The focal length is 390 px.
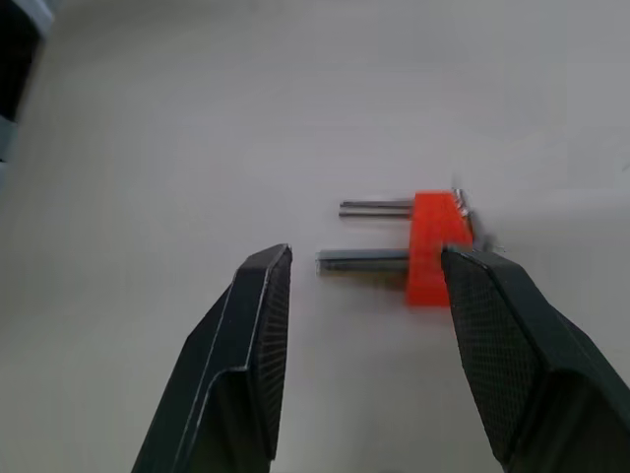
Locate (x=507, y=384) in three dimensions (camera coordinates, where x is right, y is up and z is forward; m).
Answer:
(0.034, -0.025, 0.065)

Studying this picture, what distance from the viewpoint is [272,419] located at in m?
0.07

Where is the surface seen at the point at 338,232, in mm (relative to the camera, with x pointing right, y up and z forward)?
(11, 2, 154)

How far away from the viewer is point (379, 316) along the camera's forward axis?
12.7 cm

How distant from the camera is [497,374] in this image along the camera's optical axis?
0.07 m

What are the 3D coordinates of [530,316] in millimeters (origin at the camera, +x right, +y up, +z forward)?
(37, -13, 64)

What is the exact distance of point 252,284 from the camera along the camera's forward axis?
0.07m

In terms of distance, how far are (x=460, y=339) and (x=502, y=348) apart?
0.02 meters

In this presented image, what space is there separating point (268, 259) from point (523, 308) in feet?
0.16

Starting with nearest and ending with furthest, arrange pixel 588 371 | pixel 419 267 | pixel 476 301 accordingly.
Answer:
pixel 588 371 < pixel 476 301 < pixel 419 267

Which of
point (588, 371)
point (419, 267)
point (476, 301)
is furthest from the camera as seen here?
point (419, 267)

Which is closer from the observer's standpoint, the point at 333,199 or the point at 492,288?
the point at 492,288

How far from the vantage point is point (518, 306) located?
0.07 meters

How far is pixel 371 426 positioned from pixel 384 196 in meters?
0.10

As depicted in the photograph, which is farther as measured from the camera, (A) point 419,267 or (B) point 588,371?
(A) point 419,267

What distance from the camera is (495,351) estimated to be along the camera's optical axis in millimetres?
69

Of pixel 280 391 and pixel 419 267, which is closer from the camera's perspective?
pixel 280 391

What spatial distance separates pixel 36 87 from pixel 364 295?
216 millimetres

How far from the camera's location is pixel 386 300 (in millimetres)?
134

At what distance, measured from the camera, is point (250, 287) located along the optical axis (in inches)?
2.83

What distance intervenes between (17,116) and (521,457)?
0.26m

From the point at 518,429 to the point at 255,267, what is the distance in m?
0.05

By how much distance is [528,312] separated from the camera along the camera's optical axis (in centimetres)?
6.4
